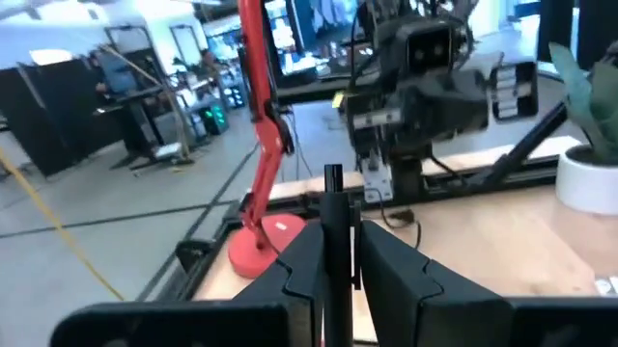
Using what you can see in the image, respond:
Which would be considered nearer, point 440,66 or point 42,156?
point 440,66

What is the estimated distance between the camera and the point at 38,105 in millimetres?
4086

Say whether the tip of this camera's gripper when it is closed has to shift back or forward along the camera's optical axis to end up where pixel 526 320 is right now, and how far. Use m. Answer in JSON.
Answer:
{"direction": "back", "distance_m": 0.074}

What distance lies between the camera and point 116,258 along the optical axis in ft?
7.303

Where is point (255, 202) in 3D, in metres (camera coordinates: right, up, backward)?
(-0.079, -0.036, -0.444)

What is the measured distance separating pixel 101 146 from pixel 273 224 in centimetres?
507.3

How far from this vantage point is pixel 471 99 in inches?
9.29

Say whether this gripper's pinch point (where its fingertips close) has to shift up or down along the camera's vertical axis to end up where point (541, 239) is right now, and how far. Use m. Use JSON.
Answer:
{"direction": "down", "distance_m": 0.065}

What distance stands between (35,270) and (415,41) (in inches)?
121.94

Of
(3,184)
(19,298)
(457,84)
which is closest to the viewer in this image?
(457,84)

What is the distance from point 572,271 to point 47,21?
5.575 meters

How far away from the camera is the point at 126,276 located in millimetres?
1995

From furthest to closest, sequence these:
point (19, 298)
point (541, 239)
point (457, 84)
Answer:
point (19, 298)
point (541, 239)
point (457, 84)

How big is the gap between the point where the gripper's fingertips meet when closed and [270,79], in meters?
0.243

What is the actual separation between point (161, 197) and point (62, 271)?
101.7cm

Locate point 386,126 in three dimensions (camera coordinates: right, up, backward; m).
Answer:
(0.076, 0.051, -0.317)

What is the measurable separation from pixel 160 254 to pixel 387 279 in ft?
7.778

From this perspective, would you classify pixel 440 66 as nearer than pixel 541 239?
Yes

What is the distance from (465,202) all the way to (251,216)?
356 mm

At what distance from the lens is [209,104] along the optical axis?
171.96 inches

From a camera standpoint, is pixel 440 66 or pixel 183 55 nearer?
pixel 440 66

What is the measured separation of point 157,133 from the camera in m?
3.846

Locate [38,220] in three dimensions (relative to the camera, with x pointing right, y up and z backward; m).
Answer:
(-2.918, -0.460, -3.303)

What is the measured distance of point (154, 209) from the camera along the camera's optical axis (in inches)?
111.43

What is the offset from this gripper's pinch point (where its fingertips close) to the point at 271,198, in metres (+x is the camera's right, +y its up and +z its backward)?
(-0.097, -0.027, -0.574)

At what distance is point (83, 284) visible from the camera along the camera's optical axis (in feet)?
6.609

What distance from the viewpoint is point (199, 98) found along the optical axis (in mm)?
4329
